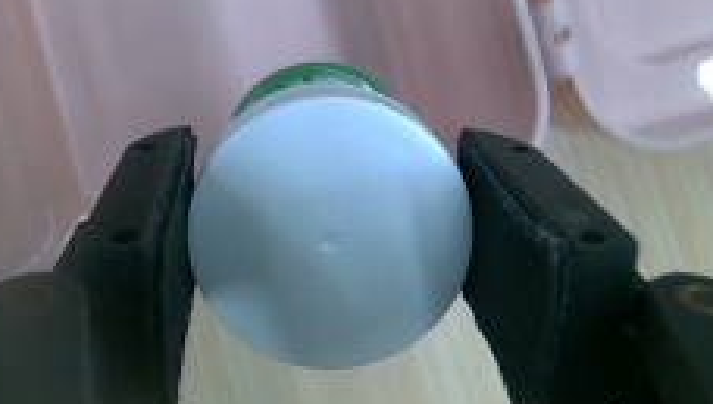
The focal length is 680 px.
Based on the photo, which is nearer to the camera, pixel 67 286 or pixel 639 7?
pixel 67 286

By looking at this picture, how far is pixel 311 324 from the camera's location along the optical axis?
3.69 inches

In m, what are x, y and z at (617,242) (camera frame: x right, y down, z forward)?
(0.027, 0.004, 0.076)

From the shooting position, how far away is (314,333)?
0.094m

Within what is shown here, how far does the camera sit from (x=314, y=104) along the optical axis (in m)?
0.087

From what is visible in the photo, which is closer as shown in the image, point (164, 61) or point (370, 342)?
point (370, 342)

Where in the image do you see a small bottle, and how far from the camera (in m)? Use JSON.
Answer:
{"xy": [329, 227], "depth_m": 0.090}

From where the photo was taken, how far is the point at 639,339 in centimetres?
7.4

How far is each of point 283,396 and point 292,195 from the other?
0.240m

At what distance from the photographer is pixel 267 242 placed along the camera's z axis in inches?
3.55

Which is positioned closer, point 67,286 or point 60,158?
point 67,286

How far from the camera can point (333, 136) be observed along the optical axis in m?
0.088

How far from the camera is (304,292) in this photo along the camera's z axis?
9.2 centimetres

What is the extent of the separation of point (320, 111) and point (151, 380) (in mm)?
38

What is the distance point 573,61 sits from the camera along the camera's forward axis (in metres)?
0.165

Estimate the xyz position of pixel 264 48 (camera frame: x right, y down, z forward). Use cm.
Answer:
(-4.0, -6.6, 28.6)

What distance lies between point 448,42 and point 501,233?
7.96 inches
